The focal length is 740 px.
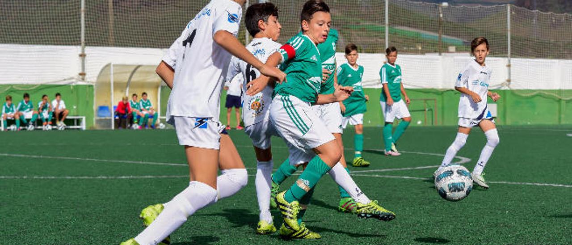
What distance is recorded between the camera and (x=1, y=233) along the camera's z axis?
530 centimetres

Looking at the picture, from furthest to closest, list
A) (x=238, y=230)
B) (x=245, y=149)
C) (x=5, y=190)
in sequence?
1. (x=245, y=149)
2. (x=5, y=190)
3. (x=238, y=230)

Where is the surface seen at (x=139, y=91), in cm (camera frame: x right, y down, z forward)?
(-552, -117, 2781)

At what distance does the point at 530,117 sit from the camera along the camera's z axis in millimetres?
33344

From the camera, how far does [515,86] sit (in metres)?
34.3

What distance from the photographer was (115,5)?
30.6 metres

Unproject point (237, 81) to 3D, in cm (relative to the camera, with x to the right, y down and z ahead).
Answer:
(-126, -108, 1947)

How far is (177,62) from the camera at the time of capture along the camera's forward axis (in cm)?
426

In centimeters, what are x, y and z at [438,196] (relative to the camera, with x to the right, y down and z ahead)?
(151, 73, 733)

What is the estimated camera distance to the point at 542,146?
15.4m

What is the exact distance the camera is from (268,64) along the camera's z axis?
15.4ft

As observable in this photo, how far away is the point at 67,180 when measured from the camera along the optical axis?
9016 mm

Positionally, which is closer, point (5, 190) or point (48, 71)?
point (5, 190)

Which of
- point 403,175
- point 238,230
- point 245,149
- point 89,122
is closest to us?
point 238,230

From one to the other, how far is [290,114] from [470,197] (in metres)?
2.92

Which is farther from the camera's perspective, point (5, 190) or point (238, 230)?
point (5, 190)

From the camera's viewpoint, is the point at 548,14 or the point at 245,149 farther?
the point at 548,14

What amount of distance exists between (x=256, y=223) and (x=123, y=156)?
7.61 m

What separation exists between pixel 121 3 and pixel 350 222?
26.9 m

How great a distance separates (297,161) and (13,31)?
26.4 meters

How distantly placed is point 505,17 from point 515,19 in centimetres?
81

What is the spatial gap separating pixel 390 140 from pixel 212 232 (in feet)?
26.7

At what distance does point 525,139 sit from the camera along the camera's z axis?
18375 millimetres
